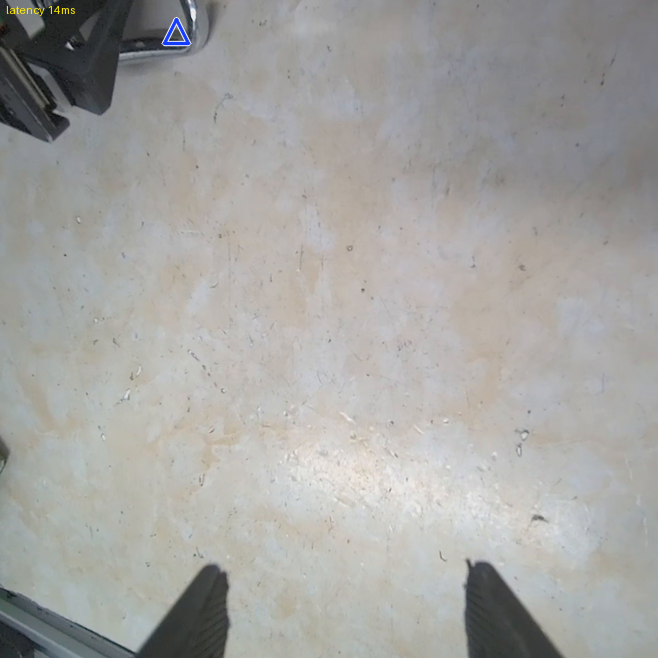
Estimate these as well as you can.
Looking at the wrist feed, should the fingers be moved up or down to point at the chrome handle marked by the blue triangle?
Up

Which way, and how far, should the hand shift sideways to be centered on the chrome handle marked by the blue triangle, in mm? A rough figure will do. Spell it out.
Left ninety-seven millimetres

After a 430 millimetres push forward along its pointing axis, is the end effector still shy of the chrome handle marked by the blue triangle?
No

